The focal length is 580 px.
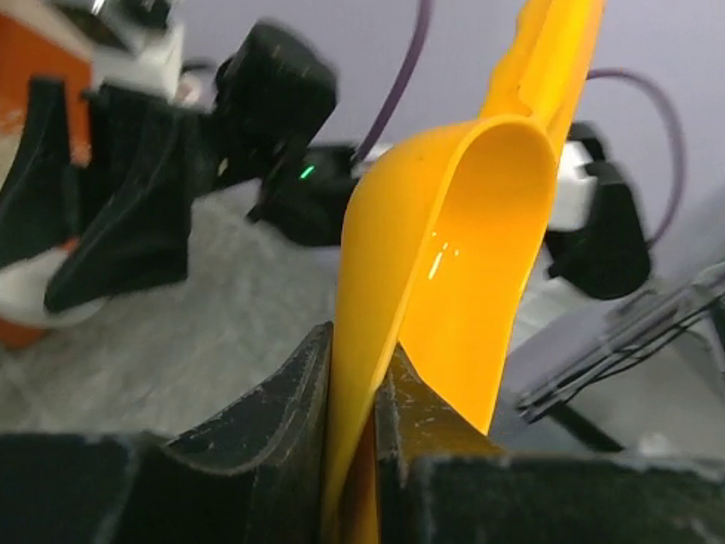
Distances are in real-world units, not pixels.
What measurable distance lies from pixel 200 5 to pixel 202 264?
350 millimetres

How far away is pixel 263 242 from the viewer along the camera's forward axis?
0.851 m

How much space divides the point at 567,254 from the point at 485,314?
32.5 centimetres

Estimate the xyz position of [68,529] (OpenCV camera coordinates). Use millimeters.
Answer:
(-16, 14, 32)

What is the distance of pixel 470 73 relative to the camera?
0.742m

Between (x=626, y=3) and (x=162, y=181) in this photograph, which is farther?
(x=626, y=3)

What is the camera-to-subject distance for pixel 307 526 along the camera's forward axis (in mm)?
95

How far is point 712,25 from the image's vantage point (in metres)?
0.668

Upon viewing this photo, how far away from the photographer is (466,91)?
0.755 m

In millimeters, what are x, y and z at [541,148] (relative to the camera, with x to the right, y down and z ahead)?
(47, -32, 150)

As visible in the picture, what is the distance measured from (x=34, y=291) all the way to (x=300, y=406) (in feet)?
1.434

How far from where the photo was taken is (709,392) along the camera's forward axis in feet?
3.239

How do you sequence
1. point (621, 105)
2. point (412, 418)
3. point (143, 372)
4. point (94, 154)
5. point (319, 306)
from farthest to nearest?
point (319, 306) > point (621, 105) > point (143, 372) > point (94, 154) > point (412, 418)

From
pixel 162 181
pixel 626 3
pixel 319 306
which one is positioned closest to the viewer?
pixel 162 181

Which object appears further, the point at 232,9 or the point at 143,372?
the point at 232,9

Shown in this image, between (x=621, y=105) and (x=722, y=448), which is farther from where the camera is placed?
(x=722, y=448)

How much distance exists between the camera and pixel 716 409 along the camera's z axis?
3.272 feet

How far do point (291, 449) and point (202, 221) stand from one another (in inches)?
29.94

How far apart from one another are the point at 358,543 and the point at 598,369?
854mm

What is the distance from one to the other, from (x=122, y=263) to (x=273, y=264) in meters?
0.518

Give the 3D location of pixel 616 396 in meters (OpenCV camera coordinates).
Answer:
(0.458, 0.225, 1.030)

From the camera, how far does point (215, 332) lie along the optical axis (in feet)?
2.259

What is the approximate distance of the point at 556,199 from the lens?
1.391 feet
